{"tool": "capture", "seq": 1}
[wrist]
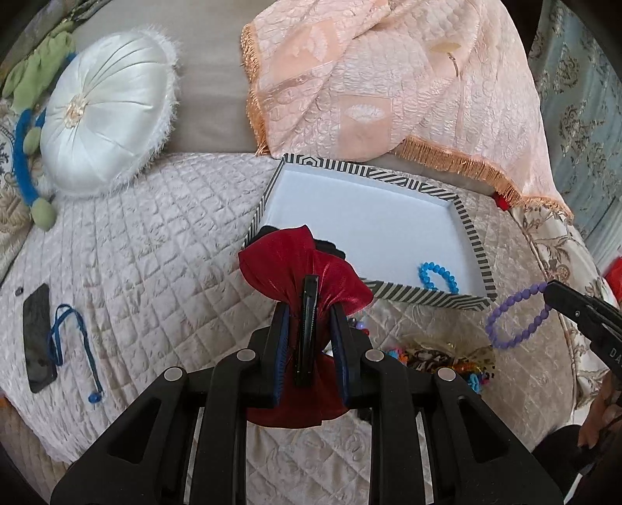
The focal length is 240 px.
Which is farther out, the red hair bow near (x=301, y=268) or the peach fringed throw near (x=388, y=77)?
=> The peach fringed throw
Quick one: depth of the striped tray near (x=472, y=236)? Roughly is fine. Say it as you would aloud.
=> Thirteen inches
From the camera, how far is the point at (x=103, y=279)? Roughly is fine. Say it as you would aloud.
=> Nine inches
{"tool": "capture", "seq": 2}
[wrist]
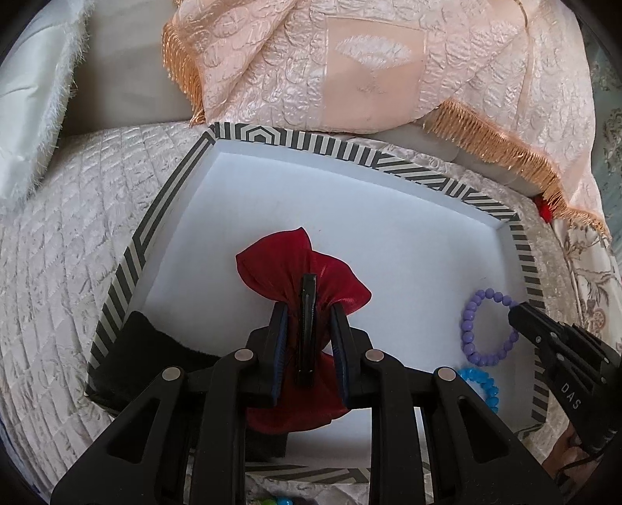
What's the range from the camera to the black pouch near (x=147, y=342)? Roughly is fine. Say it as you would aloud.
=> Four inches
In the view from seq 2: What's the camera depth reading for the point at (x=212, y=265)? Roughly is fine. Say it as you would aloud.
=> Six inches
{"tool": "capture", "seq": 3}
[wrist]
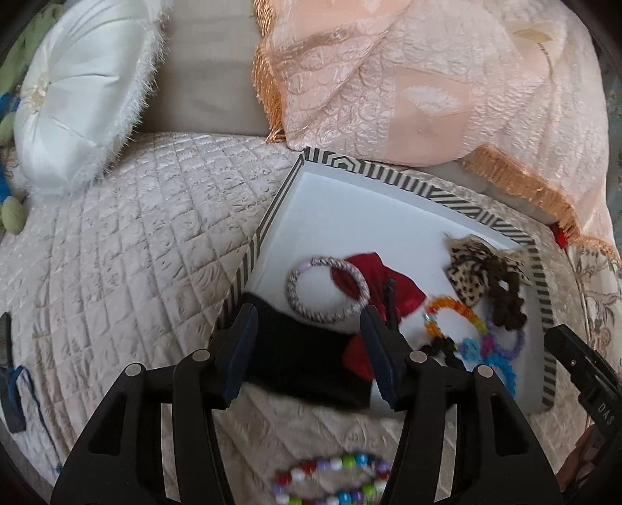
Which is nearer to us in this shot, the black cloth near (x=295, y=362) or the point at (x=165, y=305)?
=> The black cloth near (x=295, y=362)
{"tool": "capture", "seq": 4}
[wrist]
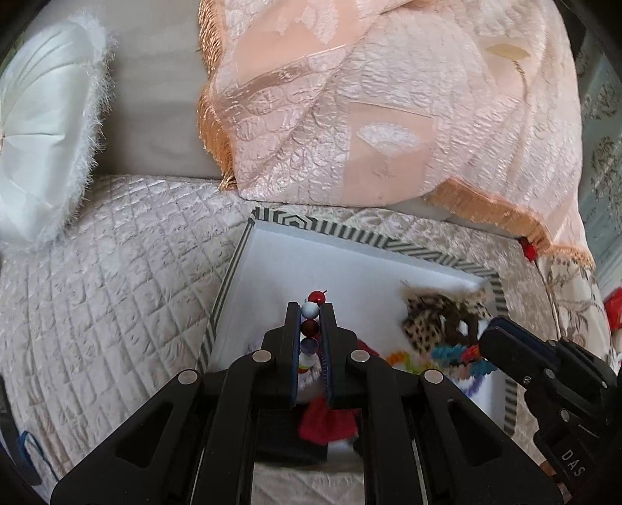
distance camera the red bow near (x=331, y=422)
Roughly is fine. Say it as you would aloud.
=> Six inches
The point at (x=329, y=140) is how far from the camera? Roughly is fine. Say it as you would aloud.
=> Ten inches
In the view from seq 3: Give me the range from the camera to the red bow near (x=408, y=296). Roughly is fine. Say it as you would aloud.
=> Seven inches
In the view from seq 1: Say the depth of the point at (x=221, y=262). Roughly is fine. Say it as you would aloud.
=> Eleven inches
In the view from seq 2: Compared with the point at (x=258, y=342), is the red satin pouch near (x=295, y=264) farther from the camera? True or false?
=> True
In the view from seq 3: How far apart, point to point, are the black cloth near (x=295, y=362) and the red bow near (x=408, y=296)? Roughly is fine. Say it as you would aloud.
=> Four inches
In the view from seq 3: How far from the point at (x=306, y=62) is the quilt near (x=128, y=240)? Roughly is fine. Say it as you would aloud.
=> Eleven inches
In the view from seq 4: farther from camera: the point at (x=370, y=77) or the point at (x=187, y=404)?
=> The point at (x=370, y=77)
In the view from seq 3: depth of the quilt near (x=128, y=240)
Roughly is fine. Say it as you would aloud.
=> Eight inches
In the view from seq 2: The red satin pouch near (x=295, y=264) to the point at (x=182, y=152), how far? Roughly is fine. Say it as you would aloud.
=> Seven inches
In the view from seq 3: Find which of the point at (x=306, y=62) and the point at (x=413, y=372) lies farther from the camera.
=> The point at (x=306, y=62)
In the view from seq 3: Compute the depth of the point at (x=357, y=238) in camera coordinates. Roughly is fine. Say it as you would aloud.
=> Nine inches
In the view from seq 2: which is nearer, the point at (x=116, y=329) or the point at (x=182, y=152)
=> The point at (x=116, y=329)
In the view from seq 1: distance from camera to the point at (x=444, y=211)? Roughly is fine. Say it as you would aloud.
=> Sixteen inches
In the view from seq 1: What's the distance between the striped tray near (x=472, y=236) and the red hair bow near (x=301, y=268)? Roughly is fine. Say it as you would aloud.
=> Thirteen inches
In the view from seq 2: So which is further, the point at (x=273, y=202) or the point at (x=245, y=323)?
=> The point at (x=273, y=202)
